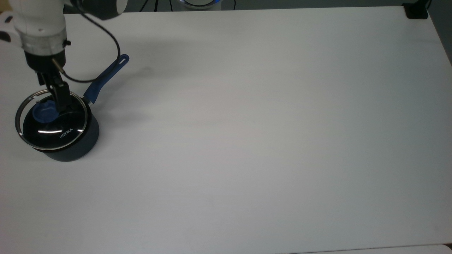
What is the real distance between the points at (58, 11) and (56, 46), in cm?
7.4
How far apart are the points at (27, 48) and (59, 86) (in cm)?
9.5
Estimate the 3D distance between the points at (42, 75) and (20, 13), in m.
0.166
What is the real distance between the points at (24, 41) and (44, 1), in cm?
10.3
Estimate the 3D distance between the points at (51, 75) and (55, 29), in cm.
11.9
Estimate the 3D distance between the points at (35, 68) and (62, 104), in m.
0.091
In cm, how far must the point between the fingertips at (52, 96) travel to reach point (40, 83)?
4.4
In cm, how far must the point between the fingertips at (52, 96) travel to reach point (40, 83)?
4.4
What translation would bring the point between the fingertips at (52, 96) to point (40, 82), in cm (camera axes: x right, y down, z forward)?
-2.9, -3.5, 0.1
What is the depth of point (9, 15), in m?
0.599
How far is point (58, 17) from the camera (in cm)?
57.4
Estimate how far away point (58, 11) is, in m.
0.561
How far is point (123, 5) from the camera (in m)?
0.619
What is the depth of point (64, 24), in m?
0.602
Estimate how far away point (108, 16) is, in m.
0.619
